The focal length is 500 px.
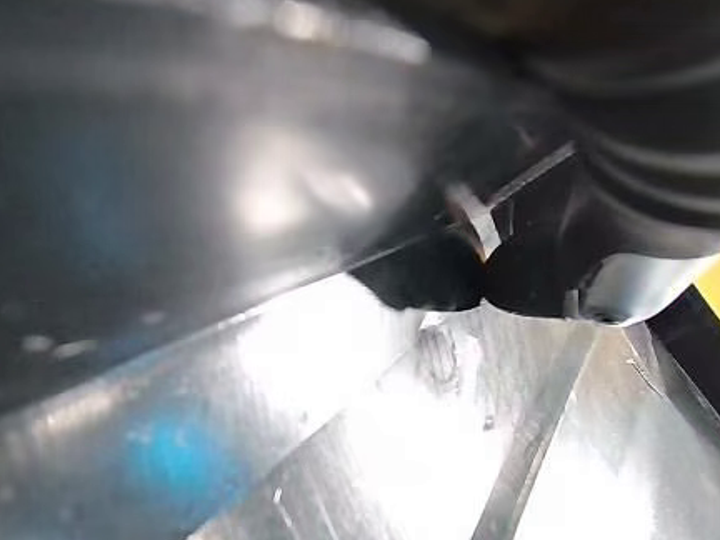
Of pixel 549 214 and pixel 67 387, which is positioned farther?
pixel 549 214

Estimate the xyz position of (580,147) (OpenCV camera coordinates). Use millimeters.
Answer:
(28, -16, 71)

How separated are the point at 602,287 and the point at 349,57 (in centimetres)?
6.3

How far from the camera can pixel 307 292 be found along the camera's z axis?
0.249ft

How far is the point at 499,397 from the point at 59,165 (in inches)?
4.00

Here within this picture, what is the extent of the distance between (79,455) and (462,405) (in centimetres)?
7.9

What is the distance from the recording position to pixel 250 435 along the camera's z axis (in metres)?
0.057

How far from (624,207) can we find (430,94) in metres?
0.033

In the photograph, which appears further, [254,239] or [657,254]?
[657,254]

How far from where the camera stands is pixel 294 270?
2.68 inches

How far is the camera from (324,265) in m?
0.073

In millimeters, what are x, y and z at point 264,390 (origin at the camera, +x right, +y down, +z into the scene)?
(-12, 15, 62)

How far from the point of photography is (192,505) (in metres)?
0.048

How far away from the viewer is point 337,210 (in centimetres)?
6.6

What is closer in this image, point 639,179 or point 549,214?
point 639,179

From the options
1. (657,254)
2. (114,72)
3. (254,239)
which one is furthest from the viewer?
(657,254)

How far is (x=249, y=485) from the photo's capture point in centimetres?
5.4

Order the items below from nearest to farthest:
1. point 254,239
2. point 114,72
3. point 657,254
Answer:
point 114,72, point 254,239, point 657,254

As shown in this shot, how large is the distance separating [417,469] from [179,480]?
2.14 inches

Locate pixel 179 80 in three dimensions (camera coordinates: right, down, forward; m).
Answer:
(-0.012, -0.012, 0.033)

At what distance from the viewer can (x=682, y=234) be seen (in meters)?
0.069

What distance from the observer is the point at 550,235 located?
0.314 ft
